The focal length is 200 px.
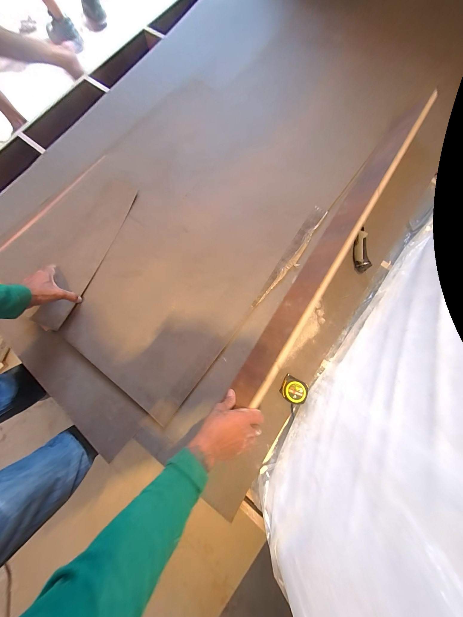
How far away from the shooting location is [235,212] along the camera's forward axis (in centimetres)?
67.3

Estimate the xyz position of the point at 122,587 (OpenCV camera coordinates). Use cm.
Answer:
(-11.2, 28.8, 20.6)

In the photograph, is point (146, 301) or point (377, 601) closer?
point (377, 601)

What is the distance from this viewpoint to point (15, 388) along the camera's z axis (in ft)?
1.965

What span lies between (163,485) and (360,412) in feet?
1.230

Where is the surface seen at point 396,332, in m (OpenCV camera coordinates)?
(0.365, 0.054, 0.442)

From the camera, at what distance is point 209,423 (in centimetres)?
39.4

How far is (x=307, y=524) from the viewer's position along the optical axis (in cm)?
34.6

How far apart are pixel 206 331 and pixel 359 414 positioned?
40.1 centimetres

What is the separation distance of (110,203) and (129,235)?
0.445 ft

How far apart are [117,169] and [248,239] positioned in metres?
0.512

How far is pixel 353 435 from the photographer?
37.8cm

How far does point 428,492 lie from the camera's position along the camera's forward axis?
0.246 metres

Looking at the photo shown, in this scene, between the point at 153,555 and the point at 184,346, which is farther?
the point at 184,346

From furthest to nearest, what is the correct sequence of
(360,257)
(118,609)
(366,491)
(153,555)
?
(360,257)
(366,491)
(153,555)
(118,609)

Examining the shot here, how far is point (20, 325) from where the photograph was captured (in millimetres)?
557

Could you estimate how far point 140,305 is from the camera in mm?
588

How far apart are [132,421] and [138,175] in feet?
2.554

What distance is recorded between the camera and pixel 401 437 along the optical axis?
12.21 inches

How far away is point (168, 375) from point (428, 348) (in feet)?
1.879

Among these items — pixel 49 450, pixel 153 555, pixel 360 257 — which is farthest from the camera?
pixel 360 257

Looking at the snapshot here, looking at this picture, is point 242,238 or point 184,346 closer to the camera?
point 184,346

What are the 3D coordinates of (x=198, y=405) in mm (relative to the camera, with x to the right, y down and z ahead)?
(-89, 264, 543)
